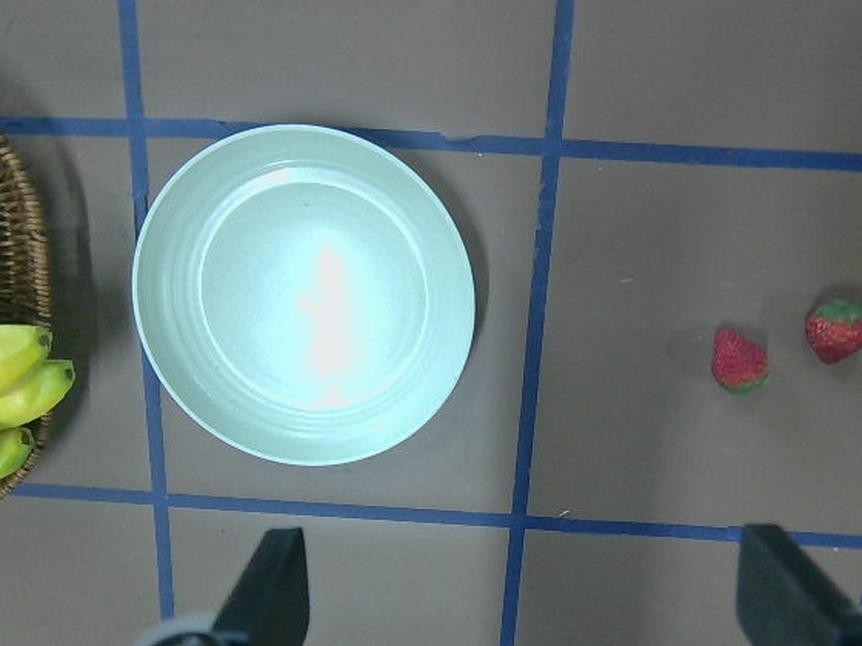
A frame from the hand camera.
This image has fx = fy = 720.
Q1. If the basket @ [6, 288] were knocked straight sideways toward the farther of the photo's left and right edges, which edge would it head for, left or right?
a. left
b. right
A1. b

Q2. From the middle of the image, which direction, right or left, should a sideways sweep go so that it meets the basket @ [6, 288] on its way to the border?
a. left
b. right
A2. a

